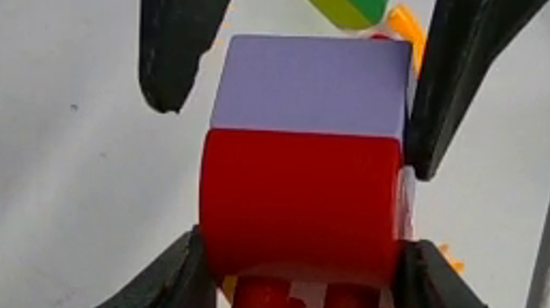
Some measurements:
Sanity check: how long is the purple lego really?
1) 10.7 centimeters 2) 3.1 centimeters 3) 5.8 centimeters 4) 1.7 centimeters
2) 3.1 centimeters
